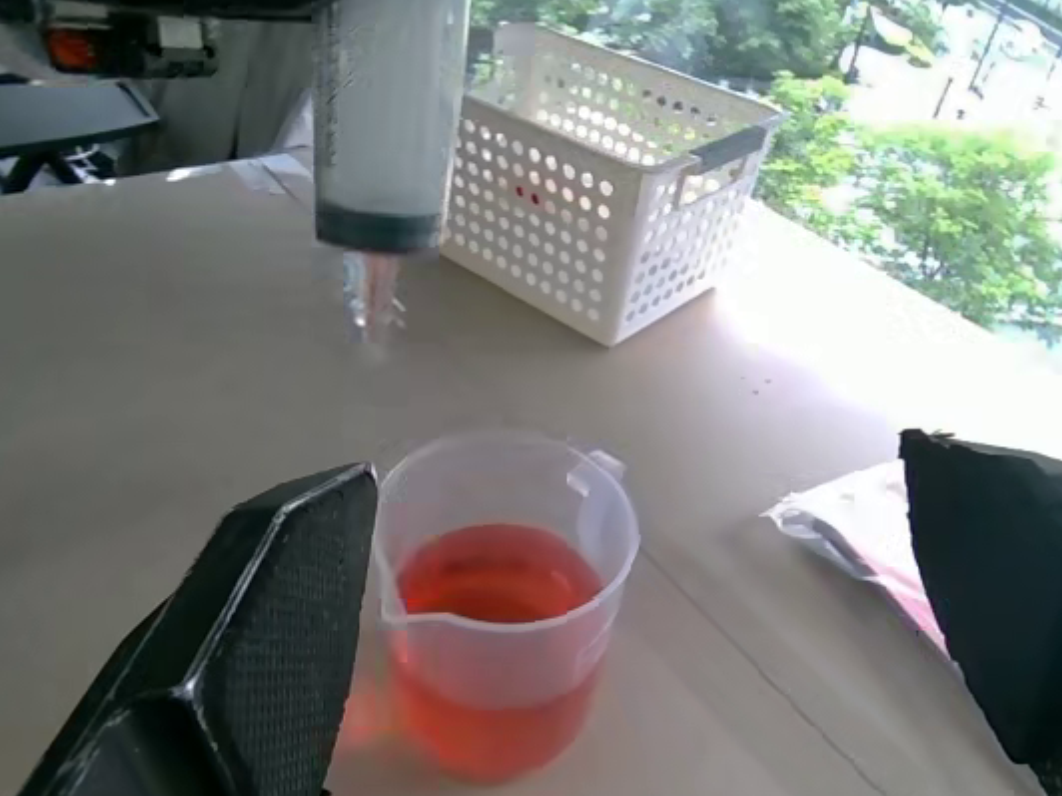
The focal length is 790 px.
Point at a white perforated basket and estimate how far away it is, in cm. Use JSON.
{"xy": [603, 174], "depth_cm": 45.4}
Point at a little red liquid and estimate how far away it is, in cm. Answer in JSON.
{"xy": [490, 573], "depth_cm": 33.2}
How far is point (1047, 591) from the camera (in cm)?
7.2
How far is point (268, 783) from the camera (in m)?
0.068
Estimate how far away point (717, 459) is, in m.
0.475
